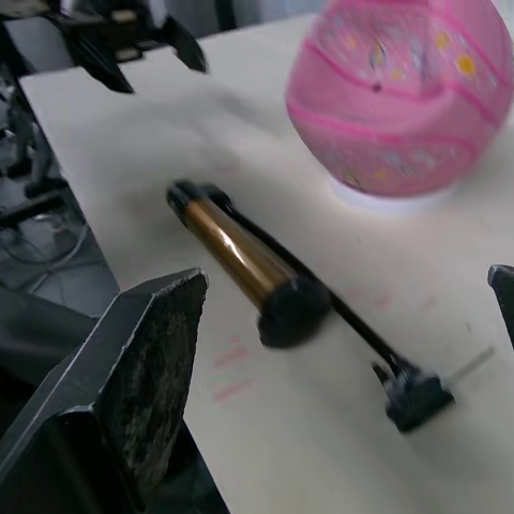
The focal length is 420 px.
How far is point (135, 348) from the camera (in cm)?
6.4
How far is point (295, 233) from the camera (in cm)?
32.2
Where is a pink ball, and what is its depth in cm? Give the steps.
Pixel: (399, 91)
Edges: (286, 98), (512, 98)
Apparent size = 512 - 286 = 226 px
True size ~ 16.1 cm
Depth = focal length * true size / apparent size = 420 * 16.1 / 226 = 29.9 cm
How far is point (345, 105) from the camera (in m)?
0.32
